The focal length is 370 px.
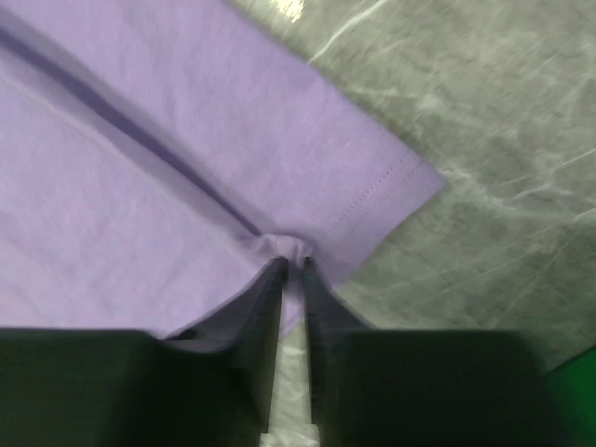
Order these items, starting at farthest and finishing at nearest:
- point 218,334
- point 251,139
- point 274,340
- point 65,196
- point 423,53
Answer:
point 65,196 → point 251,139 → point 423,53 → point 274,340 → point 218,334

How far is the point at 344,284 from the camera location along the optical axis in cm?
18.2

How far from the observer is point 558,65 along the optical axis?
0.14 meters

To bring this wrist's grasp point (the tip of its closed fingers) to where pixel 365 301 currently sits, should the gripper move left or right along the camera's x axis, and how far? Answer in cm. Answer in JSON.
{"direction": "right", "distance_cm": 3.6}

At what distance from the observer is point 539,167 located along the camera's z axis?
14.9 cm

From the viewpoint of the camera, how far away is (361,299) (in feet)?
0.60

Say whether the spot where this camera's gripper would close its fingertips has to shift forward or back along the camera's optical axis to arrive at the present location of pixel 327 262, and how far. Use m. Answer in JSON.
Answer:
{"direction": "forward", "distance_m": 0.027}

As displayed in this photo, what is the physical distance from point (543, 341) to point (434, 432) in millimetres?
190

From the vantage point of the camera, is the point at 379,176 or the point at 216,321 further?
the point at 379,176

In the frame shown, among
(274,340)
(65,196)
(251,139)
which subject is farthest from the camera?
(65,196)

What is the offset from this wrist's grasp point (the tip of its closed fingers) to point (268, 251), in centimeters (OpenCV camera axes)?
(-1.2, -0.4, 2.7)

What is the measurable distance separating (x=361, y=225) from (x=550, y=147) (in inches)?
3.24

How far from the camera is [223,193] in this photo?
0.17 meters

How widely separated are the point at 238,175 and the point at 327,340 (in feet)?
0.37

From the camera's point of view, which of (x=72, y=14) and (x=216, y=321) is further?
(x=72, y=14)

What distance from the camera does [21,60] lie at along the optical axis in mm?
160

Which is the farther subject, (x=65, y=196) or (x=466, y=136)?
(x=65, y=196)

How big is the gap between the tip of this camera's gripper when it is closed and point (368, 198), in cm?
4.5

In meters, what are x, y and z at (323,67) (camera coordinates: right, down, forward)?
(0.007, -0.062, 0.146)

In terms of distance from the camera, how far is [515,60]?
0.445 ft

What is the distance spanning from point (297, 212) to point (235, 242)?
0.114ft

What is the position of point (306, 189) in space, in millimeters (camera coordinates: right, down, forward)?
(1, -14, 164)

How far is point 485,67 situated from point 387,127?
4.2 centimetres

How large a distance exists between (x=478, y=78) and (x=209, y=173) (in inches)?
4.69

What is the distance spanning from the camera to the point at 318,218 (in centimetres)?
16.8

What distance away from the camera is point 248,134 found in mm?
159

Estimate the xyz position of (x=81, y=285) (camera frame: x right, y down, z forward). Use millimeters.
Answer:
(-126, 36, 205)
